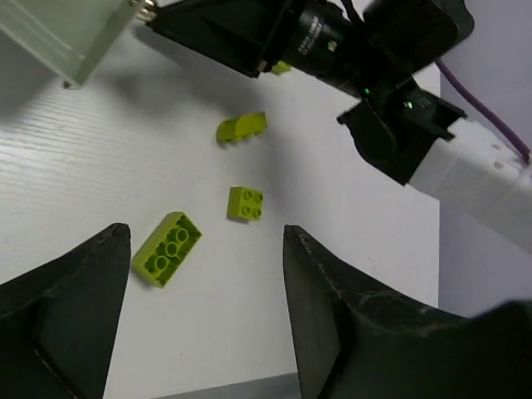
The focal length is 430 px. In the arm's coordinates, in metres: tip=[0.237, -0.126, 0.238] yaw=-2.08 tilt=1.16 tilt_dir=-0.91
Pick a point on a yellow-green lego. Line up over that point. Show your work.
Yellow-green lego: pixel (174, 238)
Going straight down, the gripper lands at: (11, 234)
Gap right in the picture ≈ 0.131 m
Gap up in the picture ≈ -0.003 m
Picture right, in the arm's axes = (cos(yaw), sin(yaw)) = (cos(-2.08), sin(-2.08)) = (-0.487, -0.873)
Picture up, in the arm's axes = (-sin(yaw), cos(yaw)) = (0.873, -0.487)
Move = gap right × picture right + gap up × picture up = 0.131 × (-0.487, -0.873) + (-0.003) × (0.873, -0.487) = (-0.066, -0.113) m
Target = tip + move = (0.237, -0.126) + (-0.066, -0.113) = (0.171, -0.239) m
Distance to move = √((-0.066)² + (-0.113)²) = 0.131 m
Lined up to begin with (within 0.02 m)? 0.131 ≥ 0.02, so no
